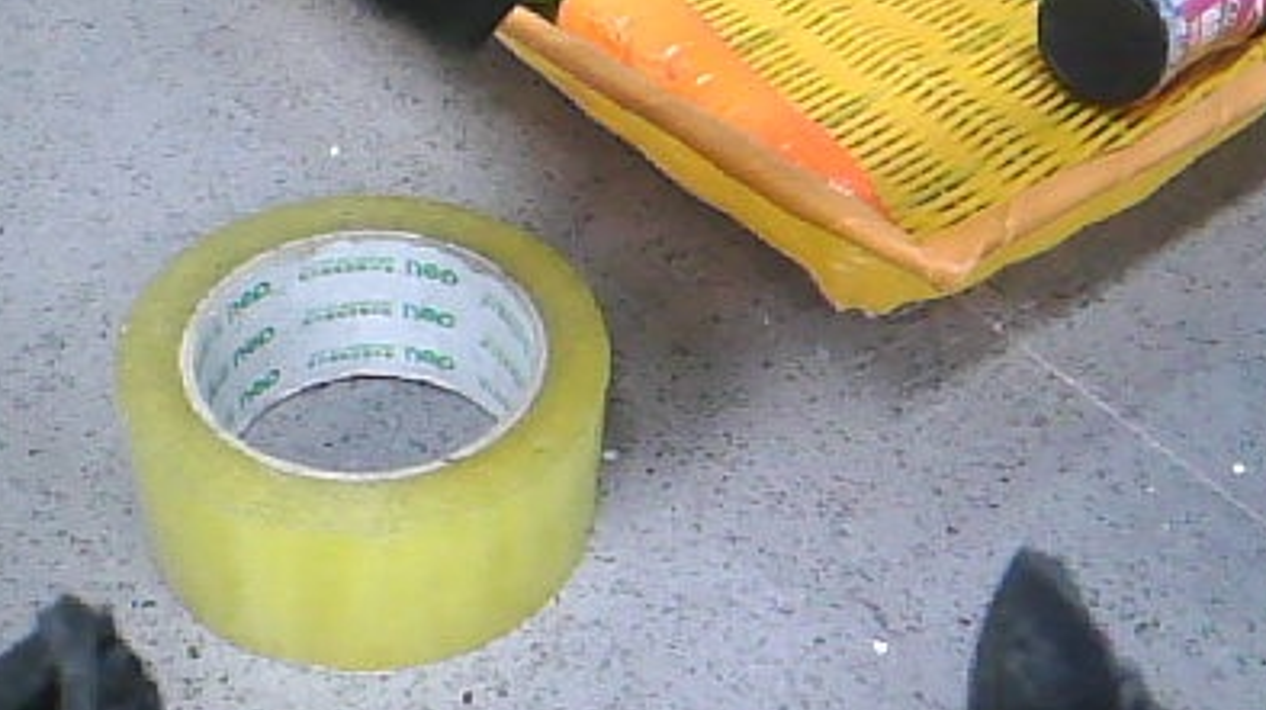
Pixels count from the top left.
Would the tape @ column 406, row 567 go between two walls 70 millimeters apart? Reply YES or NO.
NO
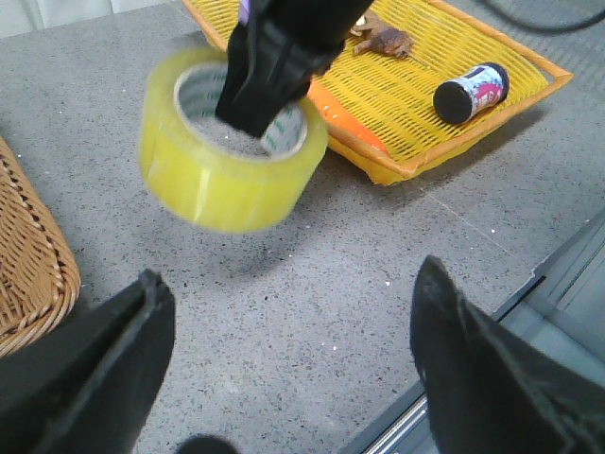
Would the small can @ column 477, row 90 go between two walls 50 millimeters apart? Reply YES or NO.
YES
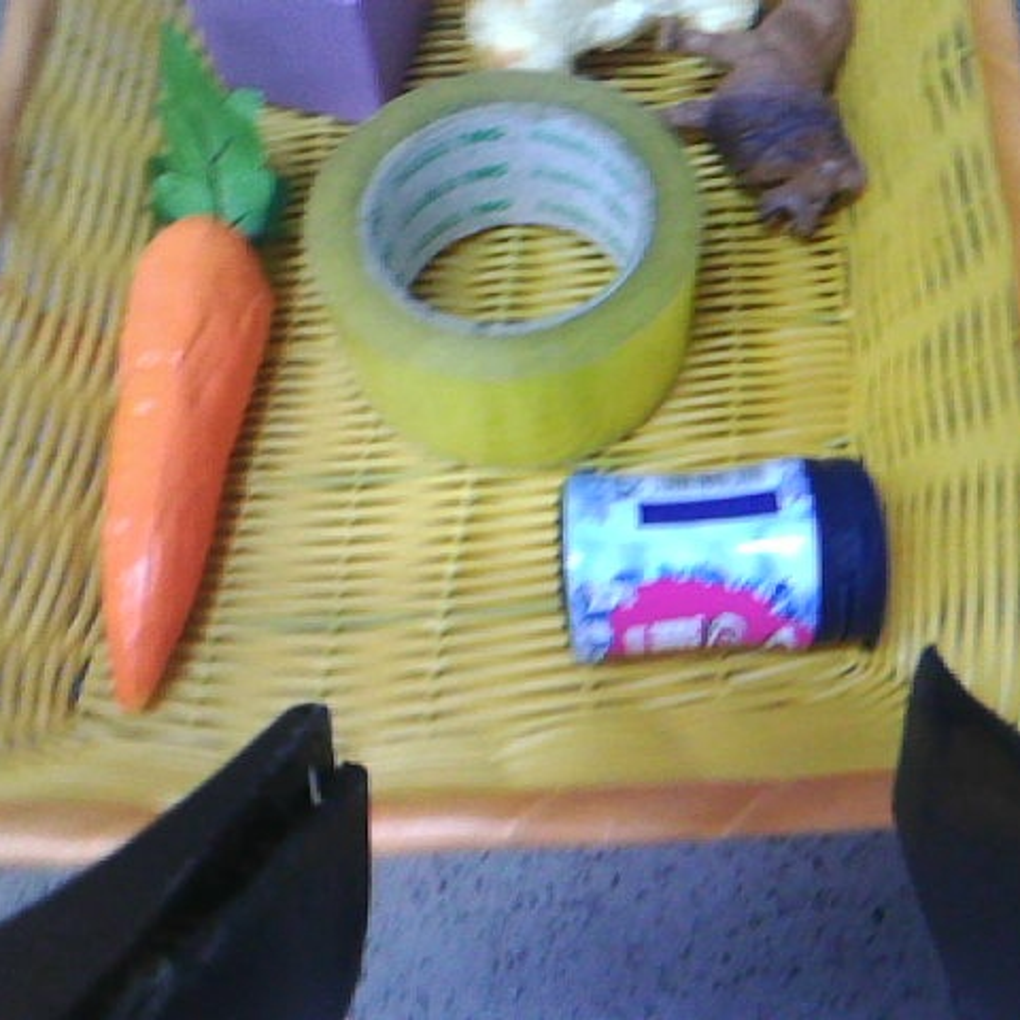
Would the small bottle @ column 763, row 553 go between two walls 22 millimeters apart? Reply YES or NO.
NO
